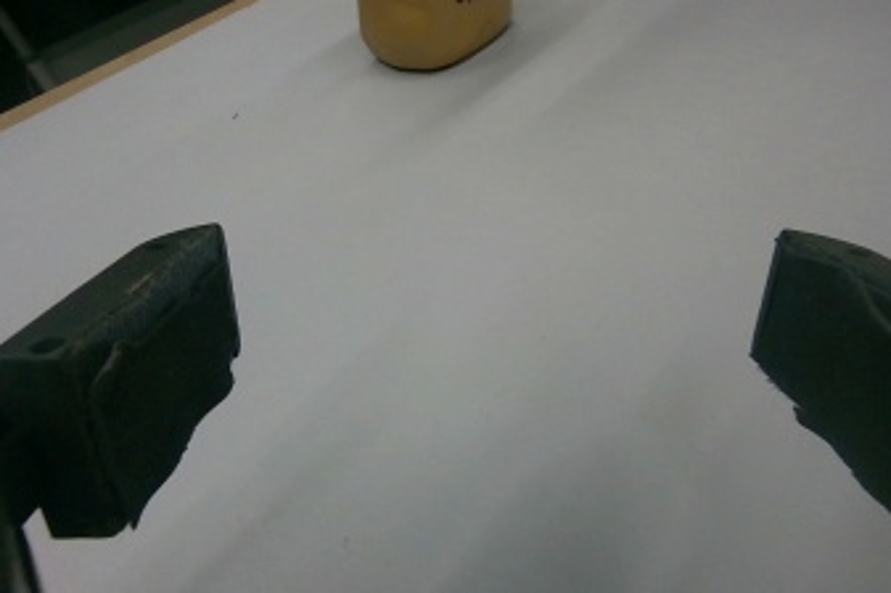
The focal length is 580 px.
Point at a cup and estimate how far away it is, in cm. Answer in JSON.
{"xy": [432, 11], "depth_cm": 27.2}
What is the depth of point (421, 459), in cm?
14.5
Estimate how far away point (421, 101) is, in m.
0.278
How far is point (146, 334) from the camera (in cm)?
7.2
